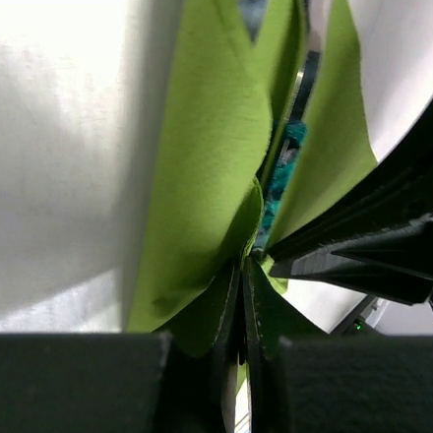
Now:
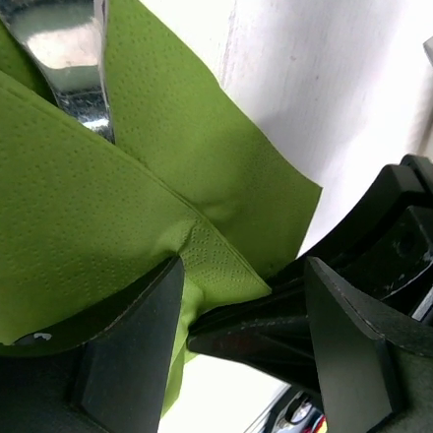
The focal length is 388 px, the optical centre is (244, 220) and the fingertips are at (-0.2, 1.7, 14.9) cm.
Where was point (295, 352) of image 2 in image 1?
[372, 265]
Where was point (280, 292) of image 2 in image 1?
[353, 212]
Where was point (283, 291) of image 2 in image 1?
[356, 210]
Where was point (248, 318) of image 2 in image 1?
[324, 239]
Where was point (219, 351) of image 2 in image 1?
[298, 273]
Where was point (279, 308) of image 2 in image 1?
[354, 226]
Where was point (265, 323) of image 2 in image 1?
[341, 242]
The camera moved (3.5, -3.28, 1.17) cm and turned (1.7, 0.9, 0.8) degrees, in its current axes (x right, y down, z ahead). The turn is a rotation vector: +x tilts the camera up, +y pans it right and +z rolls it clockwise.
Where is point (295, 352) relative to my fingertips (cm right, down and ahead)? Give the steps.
Same point in image 1: (372, 265)
Lens distortion: small
Corrected for the turn = (372, 265) rotated by (-1.7, -0.9, -0.8) degrees = (366, 275)
Shift in y = 275 − 352 = -77 px
Pixels from centre = 275 − 220 = 55 px
Depth = (focal length × move down − pixels from centre × move ahead) / shift = (388 × (-3.28) − 55 × 1.17) / (-77) = (-1272.64 − 64.35) / (-77) = -1336.99 / (-77) = 17.4 cm
Right of the camera = (x − centre x) × depth / focal length = (295 − 244) × 17.4 / 388 = 2.3 cm
Down from the camera = (y − centre y) × depth / focal length = (352 − 220) × 17.4 / 388 = 5.9 cm
From the fingertips = (right, down, depth) − fingertips = (2.3, 5.9, 17.4) − (-0.2, 1.7, 14.9) = (2.5, 4.2, 2.5) cm
Between the fingers? no
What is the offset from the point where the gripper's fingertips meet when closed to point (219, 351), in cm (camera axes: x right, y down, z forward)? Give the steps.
Same point in image 1: (298, 273)
Lens distortion: small
Corrected for the turn = (298, 273) rotated by (-1.7, -0.9, -0.8) degrees = (293, 284)
Shift in x = 293 − 219 = 74 px
Pixels from centre = 293 − 244 = 49 px
Depth = (focal length × move right − pixels from centre × move ahead) / shift = (388 × 3.5 − 49 × 1.17) / 74 = (1358 − 57.33) / 74 = 1300.67 / 74 = 17.6 cm
Right of the camera = (x − centre x) × depth / focal length = (219 − 244) × 17.6 / 388 = -1.1 cm
Down from the camera = (y − centre y) × depth / focal length = (351 − 220) × 17.6 / 388 = 5.9 cm
From the fingertips = (right, down, depth) − fingertips = (-1.1, 5.9, 17.6) − (-0.2, 1.7, 14.9) = (-0.9, 4.2, 2.7) cm
Between the fingers? no
